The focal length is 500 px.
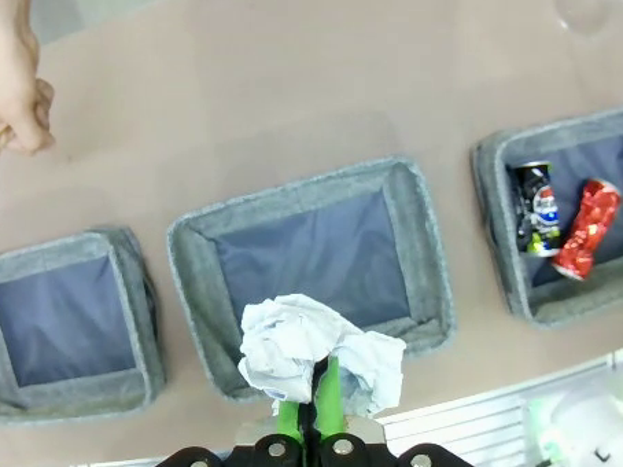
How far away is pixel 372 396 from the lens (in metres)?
0.147

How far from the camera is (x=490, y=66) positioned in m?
0.579

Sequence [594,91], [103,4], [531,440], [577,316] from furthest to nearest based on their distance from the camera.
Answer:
[103,4], [531,440], [594,91], [577,316]

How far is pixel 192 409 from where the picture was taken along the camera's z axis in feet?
2.037

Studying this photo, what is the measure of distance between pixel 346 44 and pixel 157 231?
0.330 meters

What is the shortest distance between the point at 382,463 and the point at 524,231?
51.5 centimetres

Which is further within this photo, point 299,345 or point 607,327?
point 607,327

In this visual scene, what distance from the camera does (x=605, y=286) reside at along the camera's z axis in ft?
1.844

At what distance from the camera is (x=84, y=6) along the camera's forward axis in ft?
4.777

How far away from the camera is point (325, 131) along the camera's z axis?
1.938ft

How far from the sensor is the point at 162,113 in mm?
593

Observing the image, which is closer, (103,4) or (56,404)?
(56,404)

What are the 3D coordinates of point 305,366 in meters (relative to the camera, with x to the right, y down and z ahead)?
(-0.002, 0.037, 0.135)

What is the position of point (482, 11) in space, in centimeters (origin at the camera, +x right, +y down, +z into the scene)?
(22.2, -28.6, 57.3)

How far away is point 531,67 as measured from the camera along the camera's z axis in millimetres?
578

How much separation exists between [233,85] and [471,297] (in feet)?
1.291

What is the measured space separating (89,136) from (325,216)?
1.060 ft
